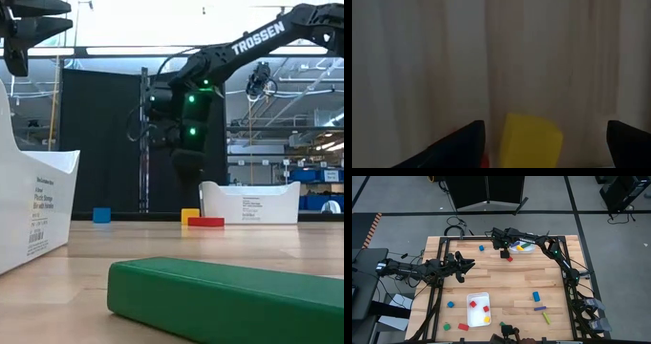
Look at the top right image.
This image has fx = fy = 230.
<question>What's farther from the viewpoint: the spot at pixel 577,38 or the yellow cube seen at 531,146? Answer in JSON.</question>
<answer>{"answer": "spot at pixel 577,38"}</answer>
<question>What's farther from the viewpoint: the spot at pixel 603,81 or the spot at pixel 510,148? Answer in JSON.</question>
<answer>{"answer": "spot at pixel 603,81"}</answer>
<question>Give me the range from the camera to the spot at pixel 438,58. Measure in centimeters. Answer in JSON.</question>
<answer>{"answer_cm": 14.5}</answer>
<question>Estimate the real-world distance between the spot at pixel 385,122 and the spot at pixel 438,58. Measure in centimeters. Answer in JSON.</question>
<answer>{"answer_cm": 5.2}</answer>
